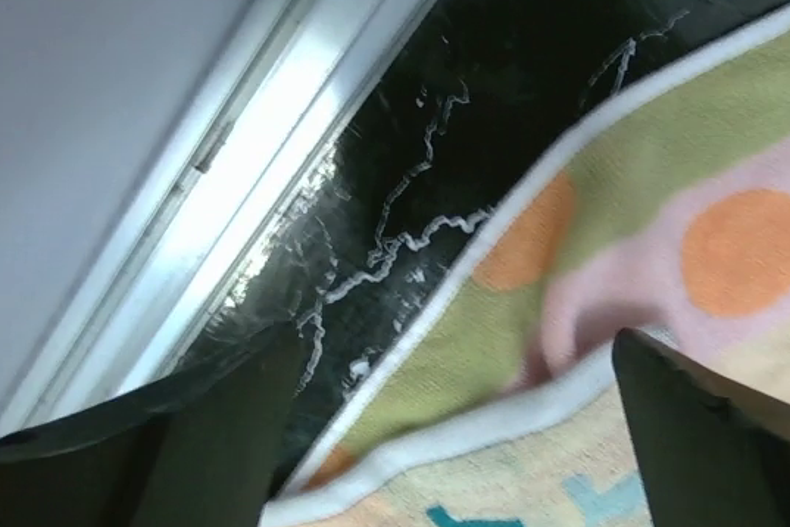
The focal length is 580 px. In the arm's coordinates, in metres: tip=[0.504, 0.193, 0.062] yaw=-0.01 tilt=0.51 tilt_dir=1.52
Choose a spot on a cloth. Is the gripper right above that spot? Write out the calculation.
Cloth: pixel (737, 208)
Spot straight below the gripper: (455, 275)
Offset right in the picture ≈ 0.091 m
Offset up in the picture ≈ 0.025 m
Picture right, in the arm's axes = (cos(yaw), sin(yaw)) = (cos(-0.01), sin(-0.01)) = (1.000, -0.010)
Picture up, in the arm's axes = (-sin(yaw), cos(yaw)) = (0.010, 1.000)
Move = offset right × picture right + offset up × picture up = 0.091 × (1.000, -0.010) + 0.025 × (0.010, 1.000) = (0.091, 0.024) m
New position = tip + move = (0.504, 0.193) + (0.091, 0.024) = (0.595, 0.217) m
Length of the move = √(0.091² + 0.024²) = 0.094 m
Lined up (within 0.02 m)? 0.094 ≥ 0.02, so no
